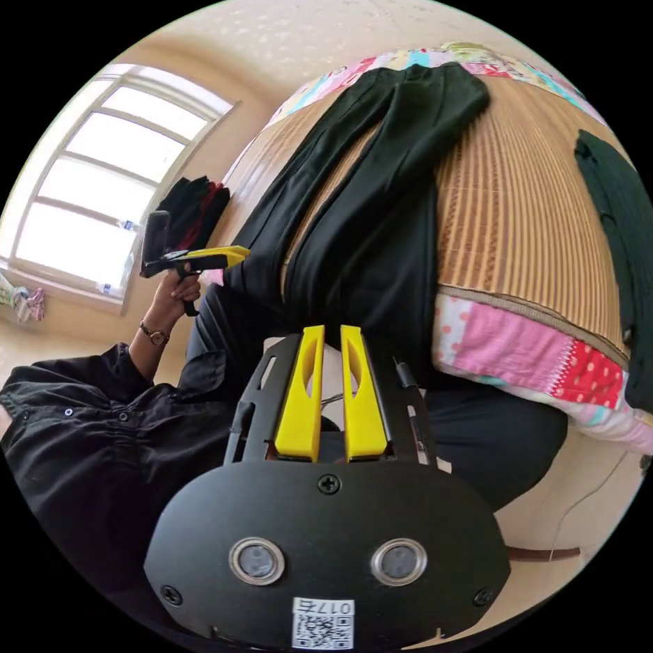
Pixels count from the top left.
Input: Point [372, 325] or point [198, 317]: which one is nearer the camera?
(a) point [372, 325]
(b) point [198, 317]
Output: a
Input: Point [489, 446] nearer to the lens than point [278, 278]?
(a) No
(b) Yes
Output: b
Input: How far does point [381, 397] lie from the point of view of this shot?
(a) 10.9 inches
(b) 2.9 inches
(c) 21.2 inches
(d) 5.6 inches
Output: b
Input: Could you estimate how far point [356, 322] is from the camera?
(a) 18.6 inches
(b) 9.2 inches
Output: b
